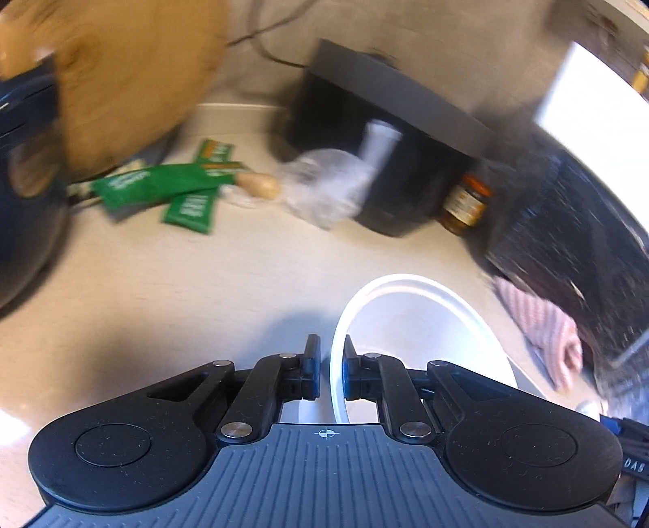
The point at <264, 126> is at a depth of 22.1 inches.
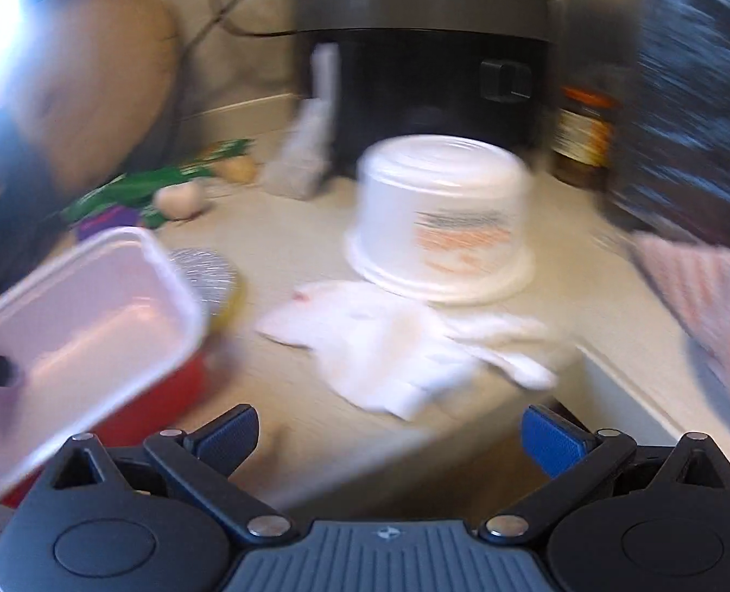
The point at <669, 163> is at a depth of 10.0 inches.
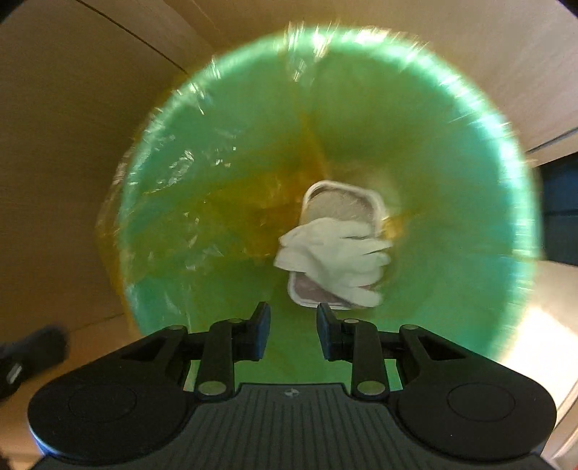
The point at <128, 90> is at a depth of 7.5 inches.
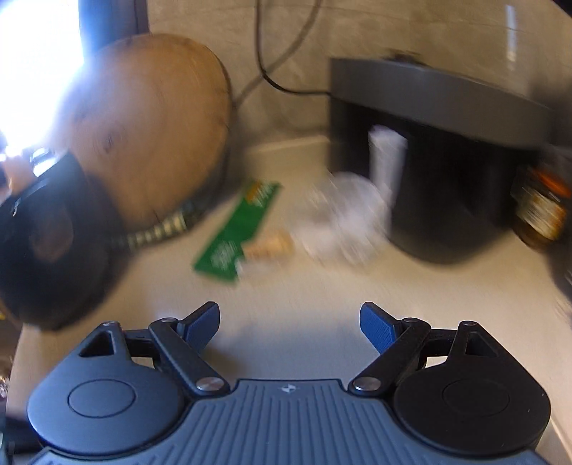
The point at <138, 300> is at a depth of 11.3 inches.
